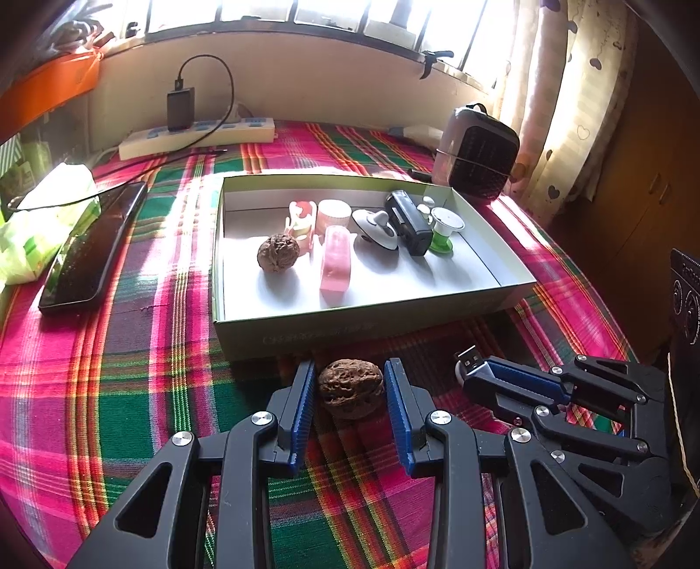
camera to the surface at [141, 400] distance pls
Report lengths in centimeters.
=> 10.4
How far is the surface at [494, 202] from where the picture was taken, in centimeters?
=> 39.9
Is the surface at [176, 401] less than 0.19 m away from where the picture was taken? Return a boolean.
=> true
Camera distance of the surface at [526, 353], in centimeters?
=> 18.8
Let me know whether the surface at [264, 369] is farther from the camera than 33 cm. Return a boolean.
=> false
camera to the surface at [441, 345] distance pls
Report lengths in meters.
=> 0.174
